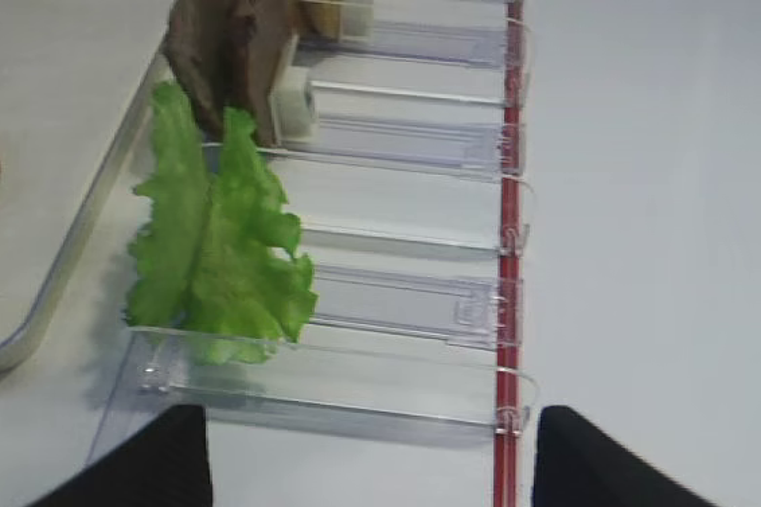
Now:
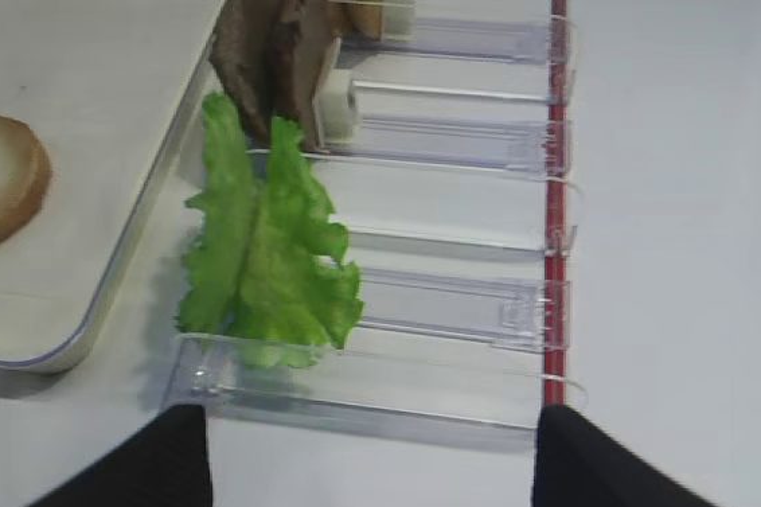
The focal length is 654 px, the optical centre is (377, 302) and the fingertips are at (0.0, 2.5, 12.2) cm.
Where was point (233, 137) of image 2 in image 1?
[184, 126]
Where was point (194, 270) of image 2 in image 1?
[141, 260]
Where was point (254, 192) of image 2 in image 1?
[207, 186]
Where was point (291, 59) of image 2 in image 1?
[246, 54]
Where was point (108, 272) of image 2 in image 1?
[56, 266]
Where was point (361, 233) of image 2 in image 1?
[318, 231]
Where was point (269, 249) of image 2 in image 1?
[221, 242]
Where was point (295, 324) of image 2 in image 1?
[248, 318]
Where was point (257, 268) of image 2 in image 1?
[209, 262]
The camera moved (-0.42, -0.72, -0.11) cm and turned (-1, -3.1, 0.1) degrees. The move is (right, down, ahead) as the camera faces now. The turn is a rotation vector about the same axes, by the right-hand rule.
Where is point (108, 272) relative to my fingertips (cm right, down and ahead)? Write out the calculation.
Same point in image 1: (56, 266)
Lens distortion: small, but the parallax is too slight for a reliable depth
Depth by eye ≈ 34.7 cm
Right of the camera = (x - centre x) · depth / focal length = (108 - 377) · 34.7 / 654 = -14.3 cm
Down from the camera = (y - centre y) · depth / focal length = (272 - 302) · 34.7 / 654 = -1.6 cm
Offset = (right, down, depth) - fingertips = (-14.3, -1.6, 34.7) - (0.0, 2.5, 12.2) = (-14.3, -4.1, 22.5) cm
Would the fingertips close on that exact spot? no
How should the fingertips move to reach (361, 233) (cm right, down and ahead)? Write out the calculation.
Same point in image 1: (318, 231)
Lens distortion: small
Without the rotation = (318, 231) rotated by (1, 3.1, -0.1) degrees = (353, 220)
Disparity in y = 220 - 233 = -13 px
Pixels from centre = 220 - 302 = -82 px
Depth = (focal length · move down - pixels from centre · move ahead) / disparity = (654 · (-0.72) - (-82) · (-0.11)) / (-13) = (-470.88 - 9.02) / (-13) = -479.9 / (-13) = 36.9 cm
Right of the camera = (x - centre x) · depth / focal length = (361 - 377) · 36.9 / 654 = -0.9 cm
Down from the camera = (y - centre y) · depth / focal length = (233 - 302) · 36.9 / 654 = -3.9 cm
Offset = (right, down, depth) - fingertips = (-0.9, -3.9, 36.9) - (0.0, 2.5, 12.2) = (-0.9, -6.4, 24.7) cm
Would the fingertips close on that exact spot? no
